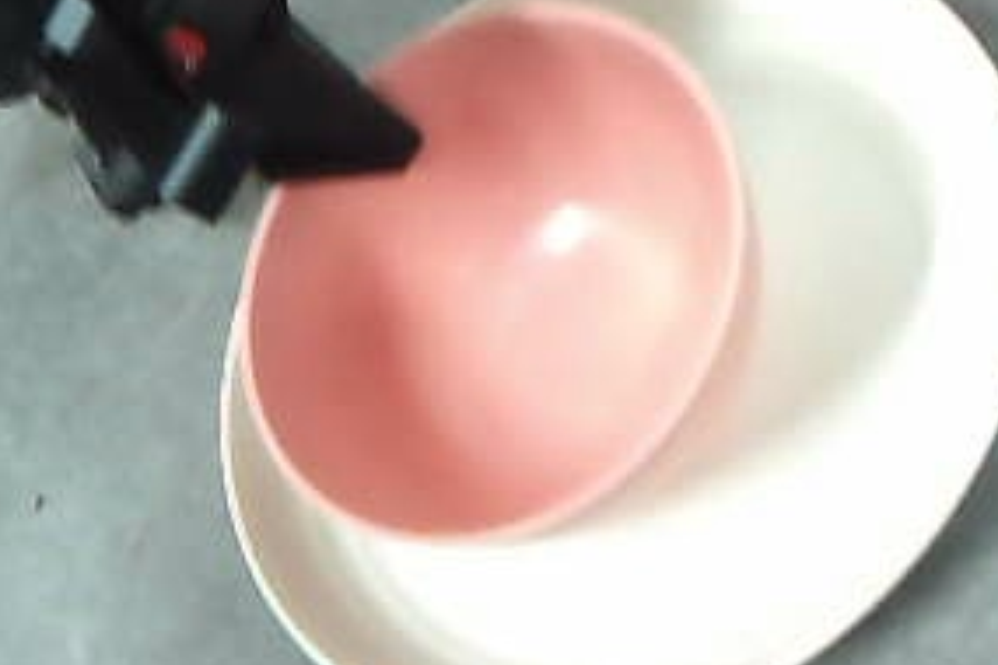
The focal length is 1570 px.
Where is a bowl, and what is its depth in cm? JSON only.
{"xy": [491, 274], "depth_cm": 39.1}
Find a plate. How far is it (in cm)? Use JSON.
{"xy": [838, 348], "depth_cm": 34.8}
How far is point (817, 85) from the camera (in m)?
0.367
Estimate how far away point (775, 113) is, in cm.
37.7
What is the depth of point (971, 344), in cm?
32.2
